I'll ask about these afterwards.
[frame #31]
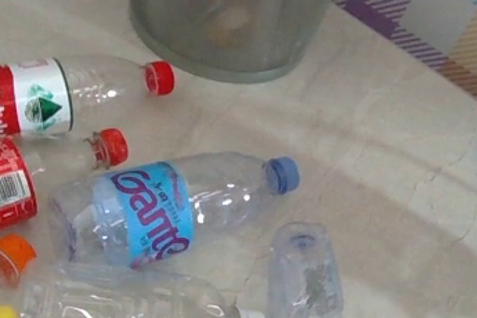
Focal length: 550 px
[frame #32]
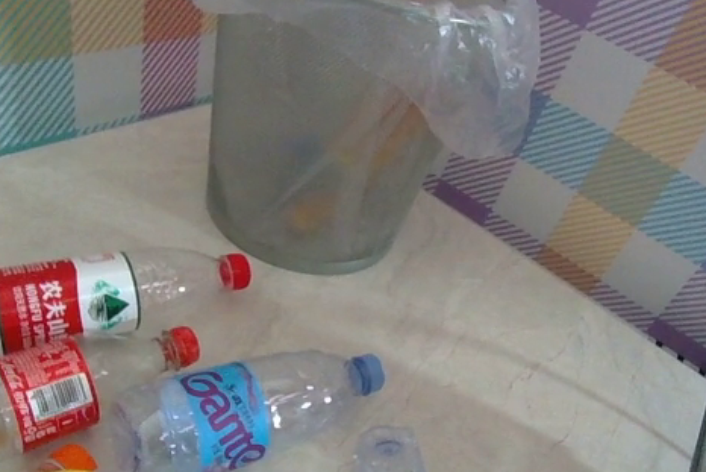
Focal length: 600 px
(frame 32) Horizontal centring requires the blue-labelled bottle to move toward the right.
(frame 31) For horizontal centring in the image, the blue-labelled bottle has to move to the right.
